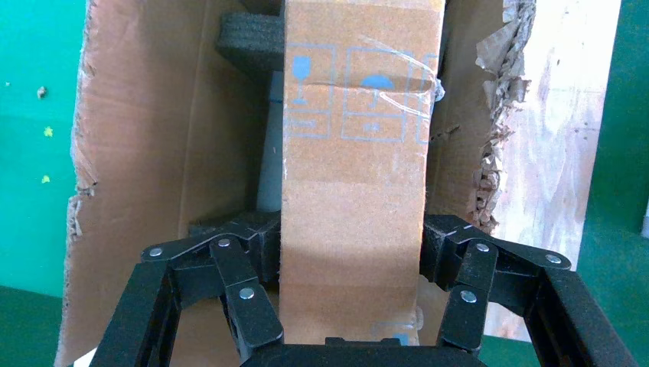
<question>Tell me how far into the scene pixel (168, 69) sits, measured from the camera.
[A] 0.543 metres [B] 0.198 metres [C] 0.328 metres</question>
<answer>C</answer>
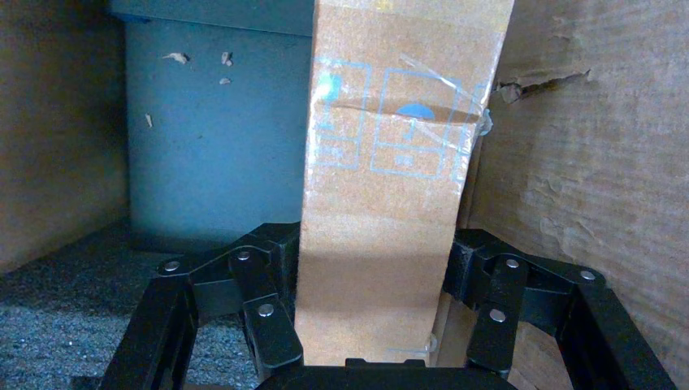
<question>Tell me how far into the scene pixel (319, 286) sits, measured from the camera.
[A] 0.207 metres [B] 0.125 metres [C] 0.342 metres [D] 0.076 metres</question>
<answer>B</answer>
